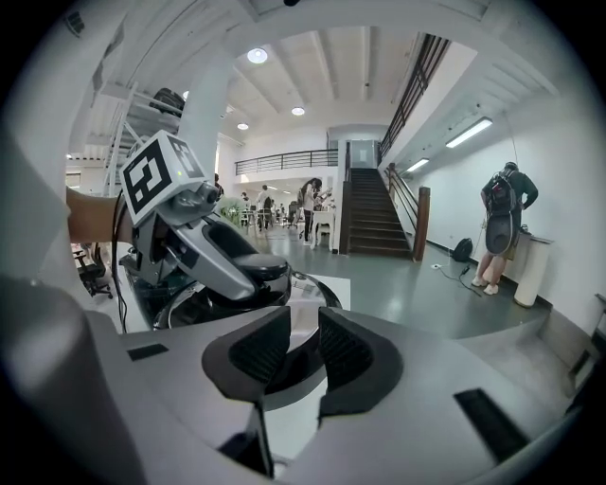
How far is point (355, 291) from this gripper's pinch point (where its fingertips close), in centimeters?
154.5

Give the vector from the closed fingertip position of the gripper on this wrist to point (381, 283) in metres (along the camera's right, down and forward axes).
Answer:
(0.912, 0.505, 1.432)

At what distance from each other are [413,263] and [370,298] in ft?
4.448

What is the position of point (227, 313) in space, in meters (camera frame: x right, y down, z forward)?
(-0.078, 0.078, 0.125)

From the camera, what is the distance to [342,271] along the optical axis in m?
1.928

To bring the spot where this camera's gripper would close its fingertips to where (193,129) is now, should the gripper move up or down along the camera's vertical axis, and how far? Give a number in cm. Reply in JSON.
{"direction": "up", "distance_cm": 83.5}

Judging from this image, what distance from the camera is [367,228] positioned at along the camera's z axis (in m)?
2.926

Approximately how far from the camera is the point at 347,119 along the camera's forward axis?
18.190ft

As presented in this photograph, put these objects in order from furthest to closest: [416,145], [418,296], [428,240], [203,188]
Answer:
[428,240] > [416,145] > [418,296] > [203,188]

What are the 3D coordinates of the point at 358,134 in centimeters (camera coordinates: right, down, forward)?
(273.4, -523.7, 615.3)

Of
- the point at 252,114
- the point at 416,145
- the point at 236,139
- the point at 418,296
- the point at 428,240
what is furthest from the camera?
the point at 236,139

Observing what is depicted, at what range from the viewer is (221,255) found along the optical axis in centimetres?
12.7

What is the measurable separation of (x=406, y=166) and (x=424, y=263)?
370.8 cm

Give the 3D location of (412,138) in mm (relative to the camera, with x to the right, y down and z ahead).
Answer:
(2172, -1978, 2149)

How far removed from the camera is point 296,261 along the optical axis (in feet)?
7.558

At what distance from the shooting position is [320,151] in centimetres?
622.4

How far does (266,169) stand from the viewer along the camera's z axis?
22.442ft

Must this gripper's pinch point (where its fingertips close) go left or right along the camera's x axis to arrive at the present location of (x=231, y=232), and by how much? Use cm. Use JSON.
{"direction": "left", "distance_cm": 9.4}

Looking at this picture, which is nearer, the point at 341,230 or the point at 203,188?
the point at 203,188

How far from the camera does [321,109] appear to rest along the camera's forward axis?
5.627m

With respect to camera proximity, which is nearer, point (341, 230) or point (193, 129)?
point (193, 129)

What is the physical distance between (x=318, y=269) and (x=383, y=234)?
1683 millimetres

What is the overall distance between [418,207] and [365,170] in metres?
4.160

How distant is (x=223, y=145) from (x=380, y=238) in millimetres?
8023

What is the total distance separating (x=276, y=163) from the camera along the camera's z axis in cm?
670.9

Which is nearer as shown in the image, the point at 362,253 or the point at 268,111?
the point at 362,253

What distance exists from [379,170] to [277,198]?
5.036 m
